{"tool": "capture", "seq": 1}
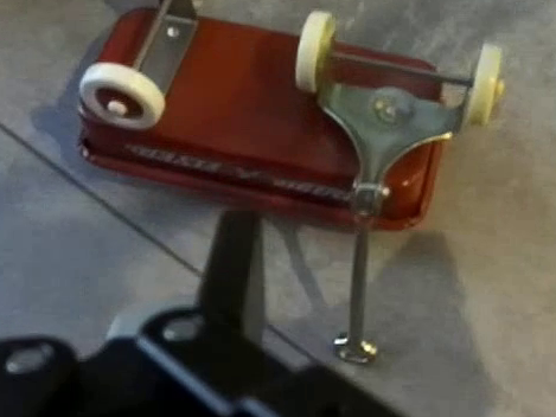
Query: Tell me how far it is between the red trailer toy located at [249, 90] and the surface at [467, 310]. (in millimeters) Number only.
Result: 85
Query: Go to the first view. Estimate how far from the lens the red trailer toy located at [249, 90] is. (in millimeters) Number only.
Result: 231
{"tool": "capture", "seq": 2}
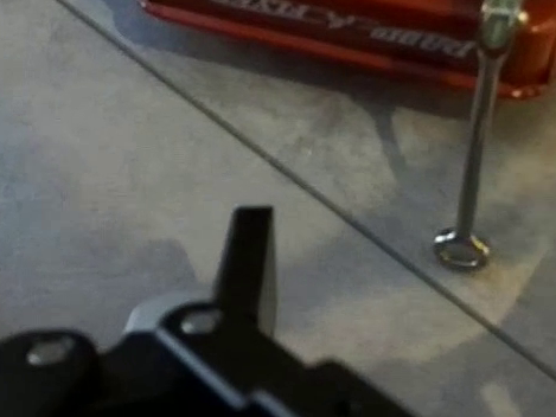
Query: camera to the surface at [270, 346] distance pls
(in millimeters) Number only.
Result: 114
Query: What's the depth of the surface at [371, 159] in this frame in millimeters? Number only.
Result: 201
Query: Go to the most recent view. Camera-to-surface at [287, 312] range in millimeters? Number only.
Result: 194
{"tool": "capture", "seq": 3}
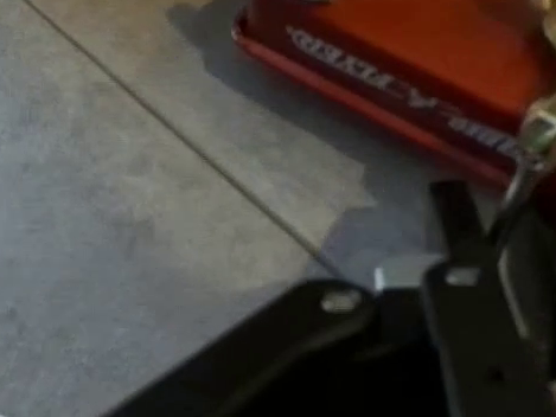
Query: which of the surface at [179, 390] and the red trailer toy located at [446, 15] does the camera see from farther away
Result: red trailer toy located at [446, 15]
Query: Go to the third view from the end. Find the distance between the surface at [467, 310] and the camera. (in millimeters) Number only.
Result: 240
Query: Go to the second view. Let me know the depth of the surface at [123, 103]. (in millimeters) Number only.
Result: 213
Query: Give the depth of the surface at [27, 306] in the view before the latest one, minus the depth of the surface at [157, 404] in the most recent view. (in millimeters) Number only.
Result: 99
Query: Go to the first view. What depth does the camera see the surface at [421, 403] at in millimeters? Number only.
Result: 237
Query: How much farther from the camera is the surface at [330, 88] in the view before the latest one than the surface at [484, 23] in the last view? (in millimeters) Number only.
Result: 38
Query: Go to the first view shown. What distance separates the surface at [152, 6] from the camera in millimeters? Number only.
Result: 268
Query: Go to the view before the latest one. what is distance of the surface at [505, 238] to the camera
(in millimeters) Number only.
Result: 192
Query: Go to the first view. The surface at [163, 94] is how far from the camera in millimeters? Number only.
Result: 232
